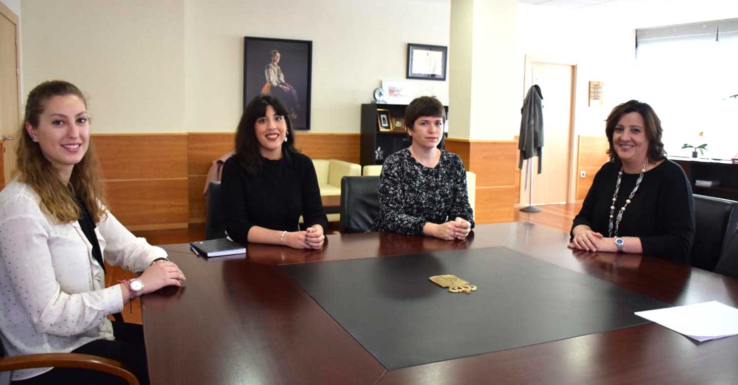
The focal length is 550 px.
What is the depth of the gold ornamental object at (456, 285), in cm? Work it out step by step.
Edges: (428, 278), (477, 288)
Actual span ≈ 14.2 cm
Span in the image = √((477 - 428)² + (288 - 278)²) = 50 px
Depth = focal length · actual span / span in the image = 550 · 14.2 / 50 = 156.2 cm
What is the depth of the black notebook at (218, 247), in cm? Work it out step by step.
Edges: (192, 251), (242, 245)
Actual span ≈ 17.7 cm
Span in the image = √((242 - 192)² + (251 - 245)²) = 50 px
Depth = focal length · actual span / span in the image = 550 · 17.7 / 50 = 194.7 cm
